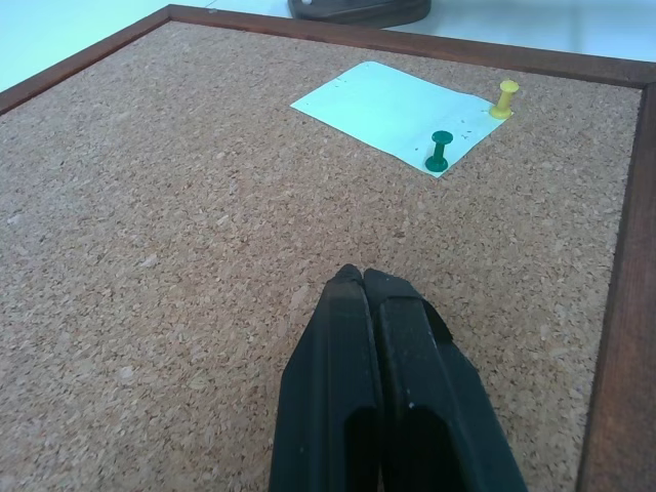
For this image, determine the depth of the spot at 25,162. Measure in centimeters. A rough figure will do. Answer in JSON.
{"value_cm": 16}
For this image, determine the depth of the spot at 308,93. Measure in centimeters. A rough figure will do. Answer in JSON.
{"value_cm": 17}
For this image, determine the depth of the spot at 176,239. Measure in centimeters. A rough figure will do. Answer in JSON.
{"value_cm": 12}
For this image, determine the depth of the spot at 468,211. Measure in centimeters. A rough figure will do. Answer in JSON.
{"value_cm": 12}
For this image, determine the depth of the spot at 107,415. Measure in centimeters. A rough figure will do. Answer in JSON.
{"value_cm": 9}
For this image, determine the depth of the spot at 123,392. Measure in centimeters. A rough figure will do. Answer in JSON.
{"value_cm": 9}
